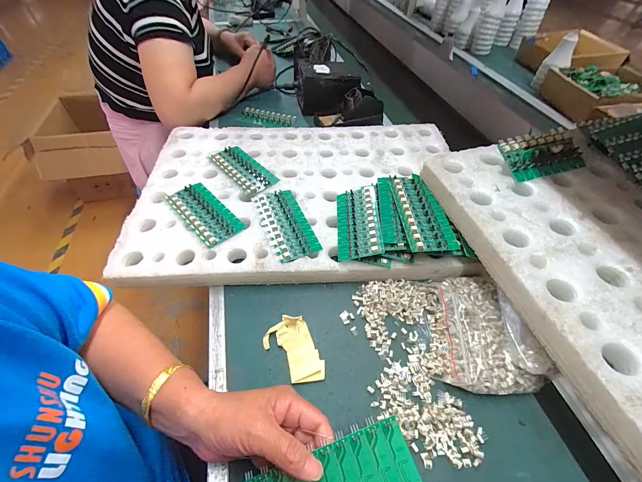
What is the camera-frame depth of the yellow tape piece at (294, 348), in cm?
34.5
